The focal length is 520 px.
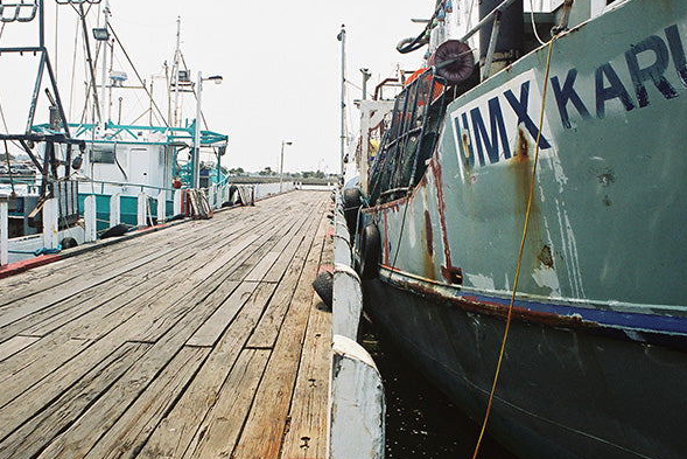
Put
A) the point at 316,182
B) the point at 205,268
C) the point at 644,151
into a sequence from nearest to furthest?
the point at 644,151
the point at 205,268
the point at 316,182

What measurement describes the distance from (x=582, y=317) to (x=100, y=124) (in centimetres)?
1801

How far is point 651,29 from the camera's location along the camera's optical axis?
231 centimetres

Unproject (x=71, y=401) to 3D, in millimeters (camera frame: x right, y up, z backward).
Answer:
(-1703, -1074, -3174)

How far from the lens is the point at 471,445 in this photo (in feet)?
14.3

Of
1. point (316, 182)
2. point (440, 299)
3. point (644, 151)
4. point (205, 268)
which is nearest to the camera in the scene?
point (644, 151)

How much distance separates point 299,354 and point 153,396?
120 cm

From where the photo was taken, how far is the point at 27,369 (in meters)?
3.63

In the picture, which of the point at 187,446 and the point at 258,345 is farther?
the point at 258,345

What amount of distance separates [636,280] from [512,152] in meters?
1.01

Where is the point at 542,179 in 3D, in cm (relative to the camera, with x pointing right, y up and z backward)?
(108, 27, -285)

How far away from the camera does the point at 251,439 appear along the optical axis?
279cm

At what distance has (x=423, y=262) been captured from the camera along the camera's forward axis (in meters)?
4.40

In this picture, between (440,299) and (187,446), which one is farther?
(440,299)

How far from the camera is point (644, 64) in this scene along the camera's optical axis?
235 centimetres

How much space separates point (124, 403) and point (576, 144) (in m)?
2.99

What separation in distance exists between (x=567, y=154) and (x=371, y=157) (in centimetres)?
821

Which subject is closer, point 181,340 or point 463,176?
point 463,176

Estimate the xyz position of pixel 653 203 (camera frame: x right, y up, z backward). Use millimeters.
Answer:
(1364, 112, -2325)

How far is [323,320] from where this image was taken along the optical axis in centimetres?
510

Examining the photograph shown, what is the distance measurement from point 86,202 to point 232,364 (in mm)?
7182

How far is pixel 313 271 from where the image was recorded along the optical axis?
7705 millimetres

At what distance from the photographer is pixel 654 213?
91.5 inches
